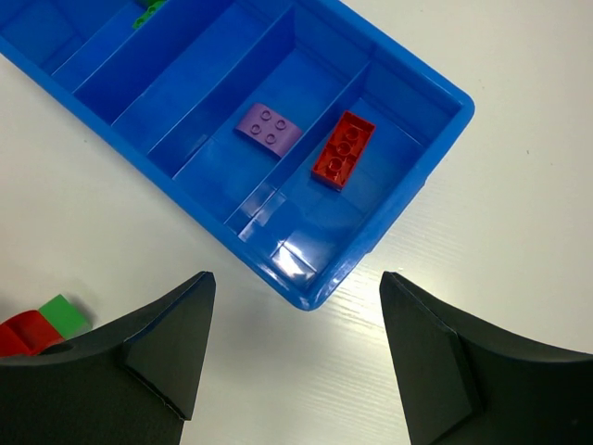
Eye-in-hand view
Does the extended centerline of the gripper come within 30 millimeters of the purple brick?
No
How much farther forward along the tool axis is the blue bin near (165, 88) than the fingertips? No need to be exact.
251 millimeters
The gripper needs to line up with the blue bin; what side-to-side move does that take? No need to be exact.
128 millimeters to the left
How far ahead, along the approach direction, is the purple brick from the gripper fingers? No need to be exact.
200 millimeters
